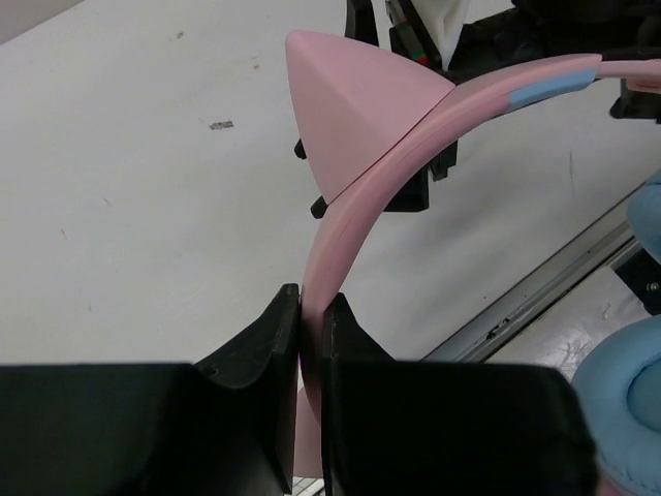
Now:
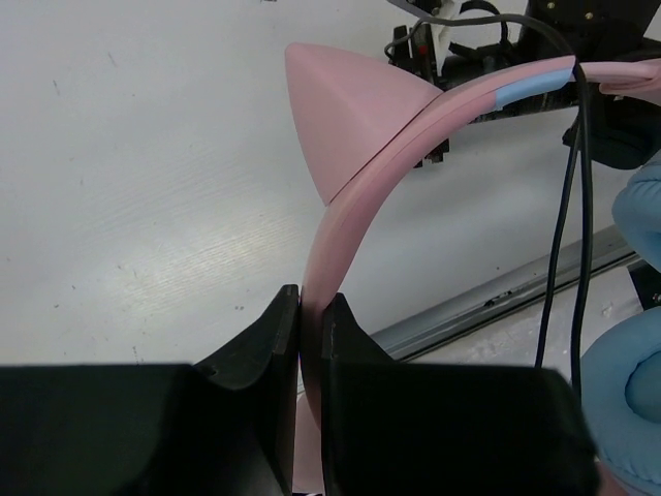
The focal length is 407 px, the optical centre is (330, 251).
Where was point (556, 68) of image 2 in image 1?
moved
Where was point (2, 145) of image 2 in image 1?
[24, 291]
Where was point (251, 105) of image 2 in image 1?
[229, 210]
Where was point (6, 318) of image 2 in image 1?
hidden
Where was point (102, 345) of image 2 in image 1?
hidden
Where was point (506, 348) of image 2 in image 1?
hidden
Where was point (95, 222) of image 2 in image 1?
[107, 341]
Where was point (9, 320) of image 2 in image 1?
hidden
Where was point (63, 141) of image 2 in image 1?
[75, 276]
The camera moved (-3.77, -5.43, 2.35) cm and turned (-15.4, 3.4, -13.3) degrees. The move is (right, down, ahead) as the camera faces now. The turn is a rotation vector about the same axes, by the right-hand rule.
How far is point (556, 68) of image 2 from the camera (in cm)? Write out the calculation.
Match in image 1: it moved, so can't triangulate
Depth ≈ 11.7 cm
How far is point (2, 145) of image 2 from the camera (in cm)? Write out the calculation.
Match in image 1: (24, 291)
Lens distortion: small
Corrected for the turn = (24, 291) rotated by (15.4, -3.4, 13.3) degrees = (-15, 100)
Shift in y = 100 − 145 = -45 px
Pixels from centre = 100 − 251 = -151 px
Depth = (focal length × move down − pixels from centre × move ahead) / shift = (407 × (-5.43) − (-151) × 2.35) / (-45) = (-2210.01 − (-354.85)) / (-45) = -1855.16 / (-45) = 41.2 cm
